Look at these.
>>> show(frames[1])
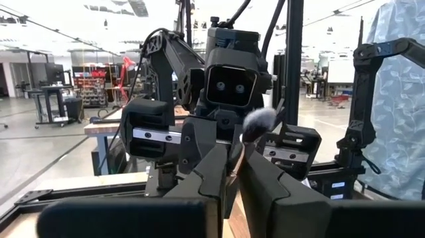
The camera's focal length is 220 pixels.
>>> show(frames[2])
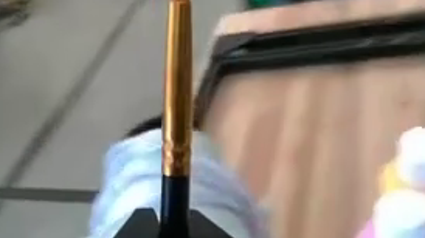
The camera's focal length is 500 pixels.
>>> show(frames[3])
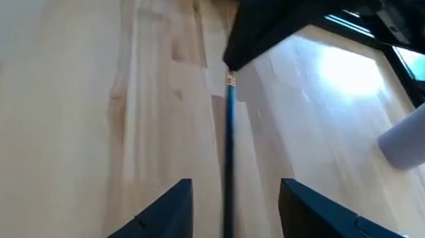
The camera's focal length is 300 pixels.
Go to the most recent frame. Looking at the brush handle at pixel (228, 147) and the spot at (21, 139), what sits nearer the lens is the spot at (21, 139).
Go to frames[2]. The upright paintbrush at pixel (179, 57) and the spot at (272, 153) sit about 1.6ft from each other.
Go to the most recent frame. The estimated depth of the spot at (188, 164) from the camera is 0.9ft.
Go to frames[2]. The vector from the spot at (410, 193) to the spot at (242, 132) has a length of 1.2ft.
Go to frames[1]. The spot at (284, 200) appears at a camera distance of 0.2ft.
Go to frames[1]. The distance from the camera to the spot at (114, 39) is 16.8ft.
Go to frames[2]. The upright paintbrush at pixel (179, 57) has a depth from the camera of 0.3ft.
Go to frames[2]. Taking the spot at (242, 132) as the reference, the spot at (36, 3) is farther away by 11.2ft.
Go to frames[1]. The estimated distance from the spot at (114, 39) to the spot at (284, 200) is 19.5ft.
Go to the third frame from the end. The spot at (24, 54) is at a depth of 16.7ft.
